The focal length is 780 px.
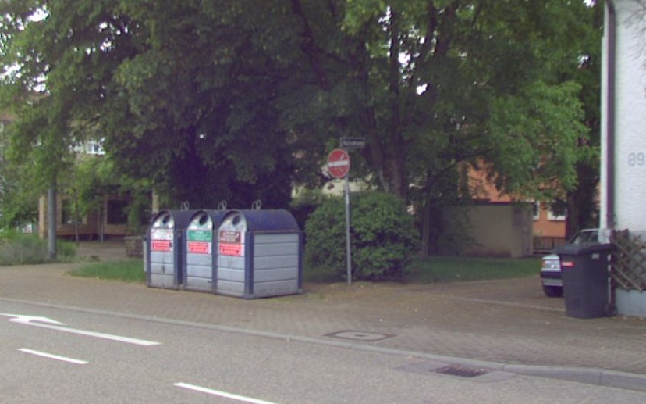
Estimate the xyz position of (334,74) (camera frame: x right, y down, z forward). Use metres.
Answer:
(0.26, -3.25, 20.65)

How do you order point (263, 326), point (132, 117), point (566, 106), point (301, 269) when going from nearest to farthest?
point (263, 326) < point (301, 269) < point (132, 117) < point (566, 106)

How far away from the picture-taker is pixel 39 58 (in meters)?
19.1

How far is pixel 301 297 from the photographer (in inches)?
614

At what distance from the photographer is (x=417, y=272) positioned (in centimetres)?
1808

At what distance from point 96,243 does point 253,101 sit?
965 inches

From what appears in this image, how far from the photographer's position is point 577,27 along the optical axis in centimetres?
2074

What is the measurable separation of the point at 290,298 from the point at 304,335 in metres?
4.46

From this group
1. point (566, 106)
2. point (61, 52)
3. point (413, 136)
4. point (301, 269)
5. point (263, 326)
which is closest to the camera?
point (263, 326)

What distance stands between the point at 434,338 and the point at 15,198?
26.9m

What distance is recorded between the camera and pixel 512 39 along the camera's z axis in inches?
836

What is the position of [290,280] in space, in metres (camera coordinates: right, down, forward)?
(-0.67, 1.50, 15.45)

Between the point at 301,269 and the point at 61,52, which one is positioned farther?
the point at 61,52

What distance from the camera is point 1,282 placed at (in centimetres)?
2061

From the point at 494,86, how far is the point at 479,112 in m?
0.79

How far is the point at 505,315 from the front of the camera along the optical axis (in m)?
12.9

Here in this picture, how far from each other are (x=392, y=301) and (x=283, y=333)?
15.8ft

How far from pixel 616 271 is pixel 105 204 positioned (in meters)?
37.1

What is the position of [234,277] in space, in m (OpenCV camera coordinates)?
(-1.73, 1.41, 14.90)

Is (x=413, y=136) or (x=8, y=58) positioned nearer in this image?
(x=413, y=136)

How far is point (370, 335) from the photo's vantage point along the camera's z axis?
10889mm

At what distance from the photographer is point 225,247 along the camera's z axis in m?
15.0

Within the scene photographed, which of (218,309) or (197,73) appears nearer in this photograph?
(218,309)
